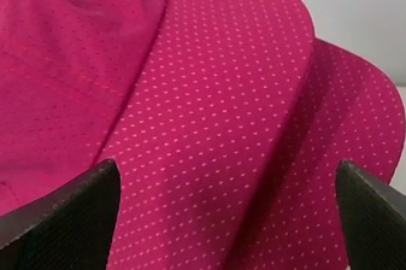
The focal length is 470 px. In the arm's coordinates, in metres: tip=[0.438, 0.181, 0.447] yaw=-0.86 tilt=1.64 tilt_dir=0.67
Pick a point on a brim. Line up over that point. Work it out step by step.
Brim: pixel (228, 121)
Spot straight below the gripper: (310, 228)
Gap right in the picture ≈ -0.013 m
Gap up in the picture ≈ 0.035 m
Picture right, in the arm's axes = (cos(yaw), sin(yaw)) = (cos(-0.86), sin(-0.86)) = (0.652, -0.758)
Picture up, in the arm's axes = (-sin(yaw), cos(yaw)) = (0.758, 0.652)
Move = gap right × picture right + gap up × picture up = -0.013 × (0.652, -0.758) + 0.035 × (0.758, 0.652) = (0.018, 0.033) m
Target = tip + move = (0.438, 0.181) + (0.018, 0.033) = (0.456, 0.214) m
Distance to move = √(0.018² + 0.033²) = 0.038 m
Lined up already (within 0.02 m)? 0.038 ≥ 0.02, so no
